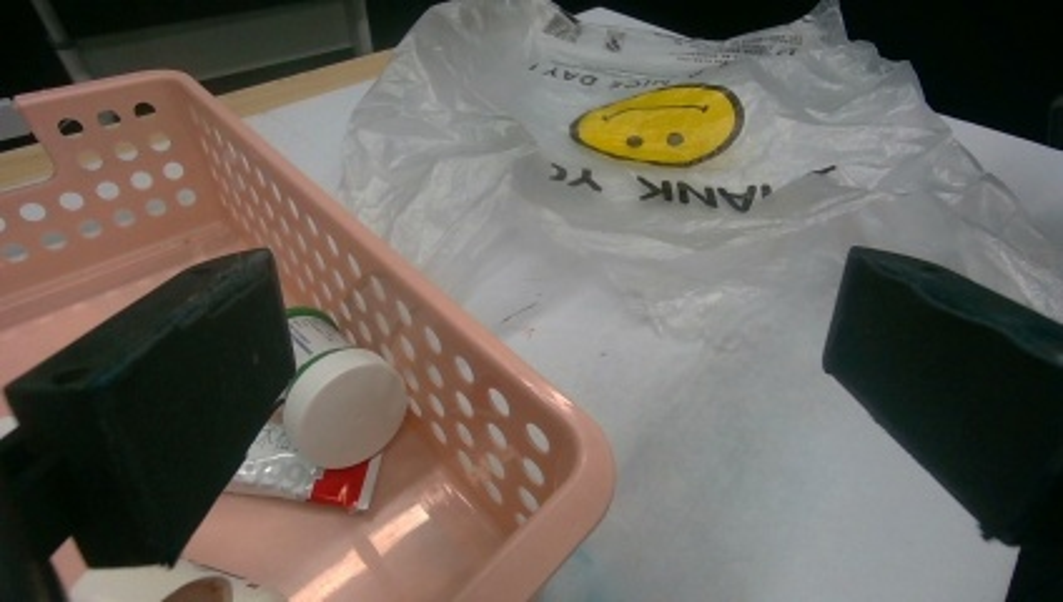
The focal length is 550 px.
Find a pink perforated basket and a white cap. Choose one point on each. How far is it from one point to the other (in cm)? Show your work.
Pink perforated basket: at (171, 191), depth ≈ 28.2 cm
White cap: at (344, 407), depth ≈ 18.0 cm
Offset across the image ≈ 15.7 cm
Depth offset = 28.2 − 18.0 = 10.2 cm
Total distance = √(offset across the image² + depth offset²) = √(15.7² + 10.2²) = 18.7 cm
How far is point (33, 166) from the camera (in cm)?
36.8
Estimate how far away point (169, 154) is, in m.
0.273
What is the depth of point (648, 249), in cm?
30.5
